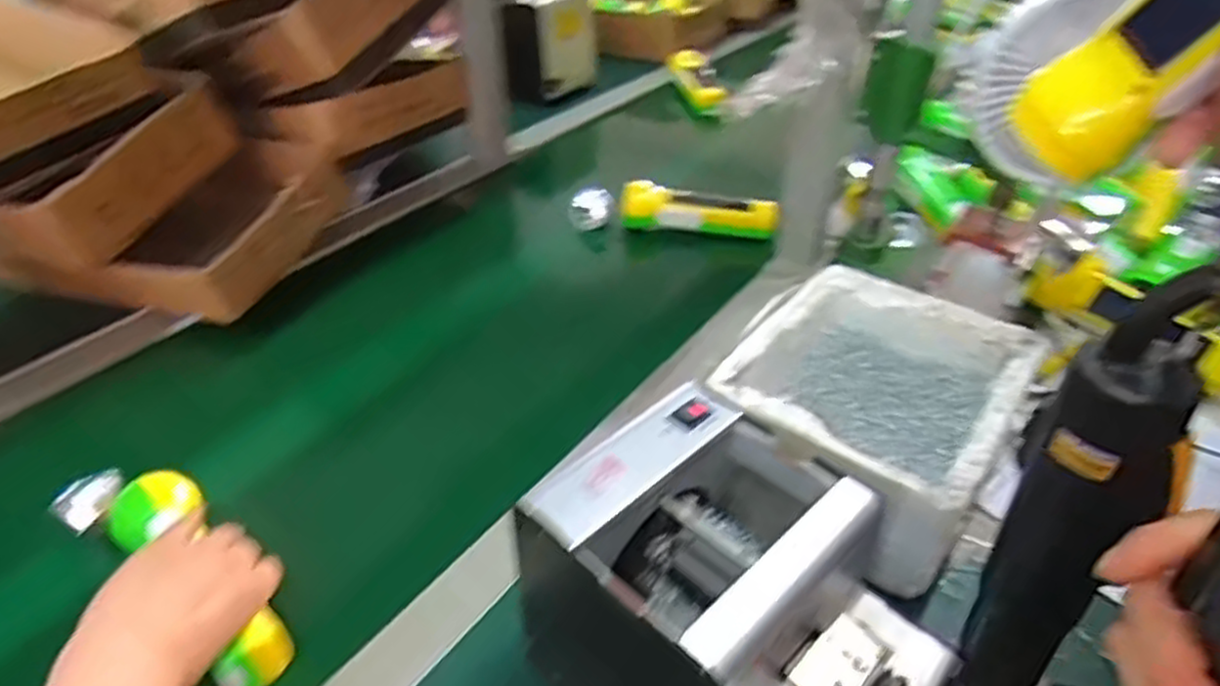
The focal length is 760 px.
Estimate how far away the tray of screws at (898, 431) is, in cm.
53.4
